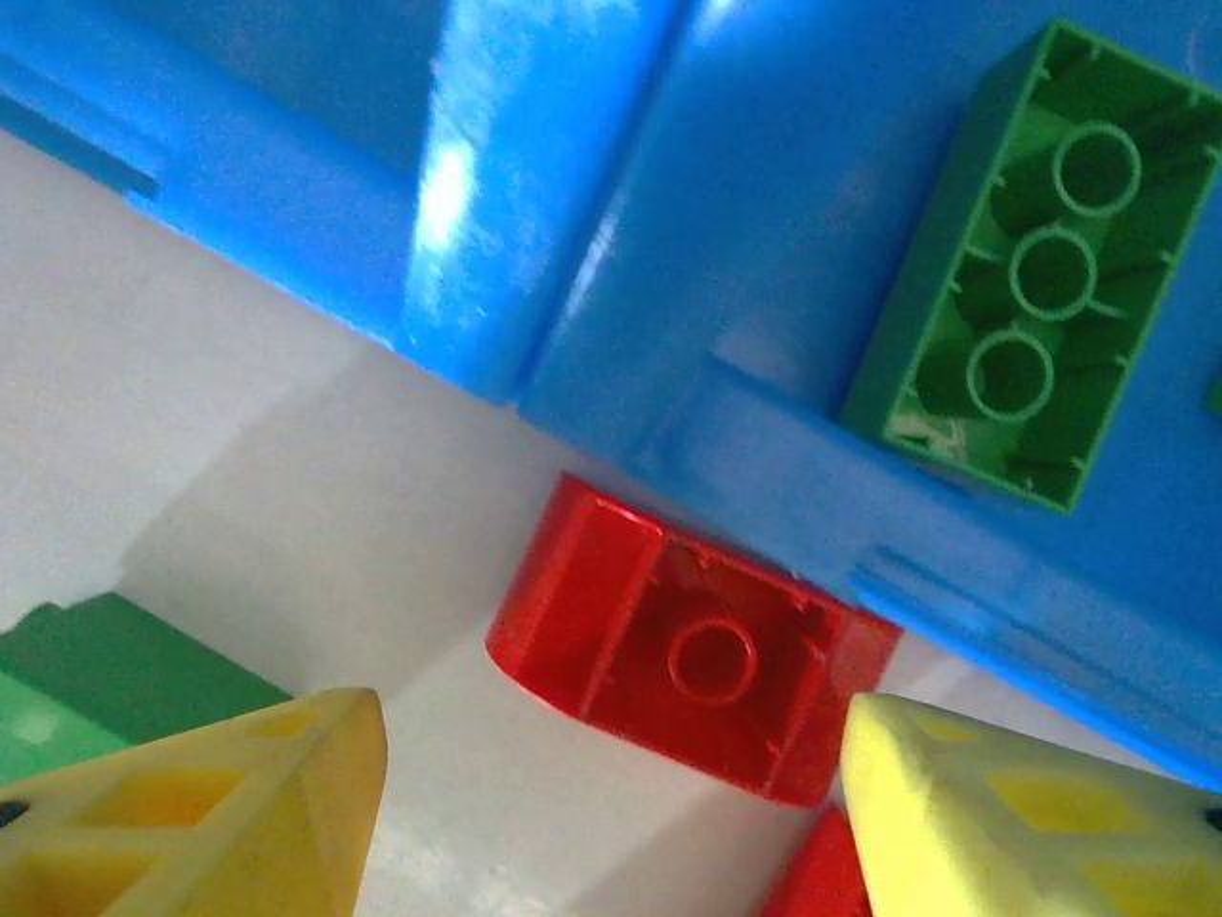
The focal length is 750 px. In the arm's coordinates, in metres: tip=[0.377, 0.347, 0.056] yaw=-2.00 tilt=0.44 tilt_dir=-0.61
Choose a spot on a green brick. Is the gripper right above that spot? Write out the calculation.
Green brick: pixel (1079, 170)
Spot straight below the gripper: (608, 683)
Gap right in the picture: about 0.072 m
Gap up in the picture: about 0.077 m
Picture right, in the arm's axes = (cos(yaw), sin(yaw)) = (cos(-2.00), sin(-2.00)) = (-0.416, -0.909)
Picture up, in the arm's axes = (-sin(yaw), cos(yaw)) = (0.909, -0.416)
Move = gap right * picture right + gap up * picture up = 0.072 * (-0.416, -0.909) + 0.077 * (0.909, -0.416) = (0.040, -0.097) m
Goal = tip + move = (0.377, 0.347) + (0.040, -0.097) = (0.417, 0.250) m
Distance to move = sqrt(0.040^2 + (-0.097)^2) = 0.105 m
Lined up (within 0.02 m)? 0.105 >= 0.02, so no
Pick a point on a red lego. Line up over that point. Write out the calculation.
Red lego: pixel (655, 635)
Spot straight below the gripper: (608, 683)
Gap right in the picture: about 0.008 m
Gap up in the picture: about 0.007 m
Picture right, in the arm's axes = (cos(yaw), sin(yaw)) = (cos(-2.00), sin(-2.00)) = (-0.416, -0.909)
Picture up, in the arm's axes = (-sin(yaw), cos(yaw)) = (0.909, -0.416)
Move = gap right * picture right + gap up * picture up = 0.008 * (-0.416, -0.909) + 0.007 * (0.909, -0.416) = (0.003, -0.010) m
Goal = tip + move = (0.377, 0.347) + (0.003, -0.010) = (0.380, 0.337) m
Distance to move = sqrt(0.003^2 + (-0.010)^2) = 0.010 m
Lined up before moving (within 0.02 m)? 0.010 < 0.02, so yes
